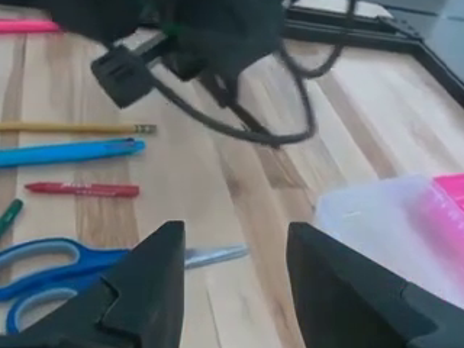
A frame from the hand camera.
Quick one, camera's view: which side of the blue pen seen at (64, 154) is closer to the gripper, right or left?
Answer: Right.
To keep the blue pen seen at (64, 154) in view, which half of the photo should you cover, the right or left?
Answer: Right.
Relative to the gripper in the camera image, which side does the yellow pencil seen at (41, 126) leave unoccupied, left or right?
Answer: Right.
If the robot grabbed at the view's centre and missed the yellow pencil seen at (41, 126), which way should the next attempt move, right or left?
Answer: Left.
